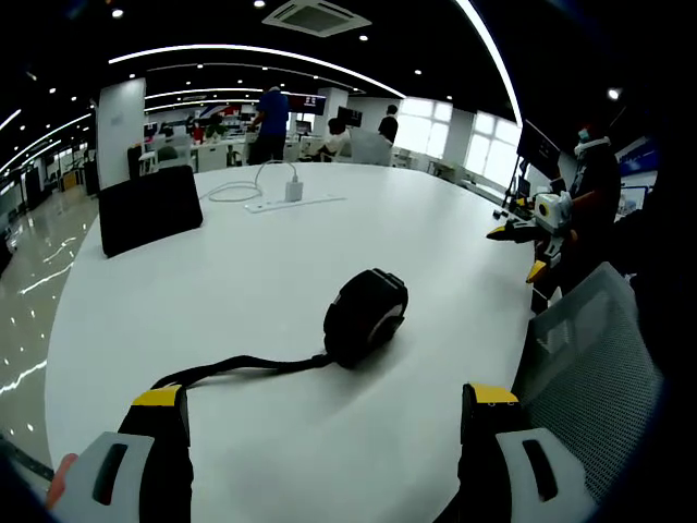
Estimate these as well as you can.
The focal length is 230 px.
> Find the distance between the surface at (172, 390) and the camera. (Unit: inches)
3.1 in
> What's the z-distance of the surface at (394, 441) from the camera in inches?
6.4 in
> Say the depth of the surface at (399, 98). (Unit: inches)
201.4 in
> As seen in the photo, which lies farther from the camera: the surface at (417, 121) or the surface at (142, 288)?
The surface at (417, 121)
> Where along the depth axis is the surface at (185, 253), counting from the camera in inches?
13.4 in
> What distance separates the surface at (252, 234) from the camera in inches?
16.5 in
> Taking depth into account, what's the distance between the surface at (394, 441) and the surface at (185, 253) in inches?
15.9 in
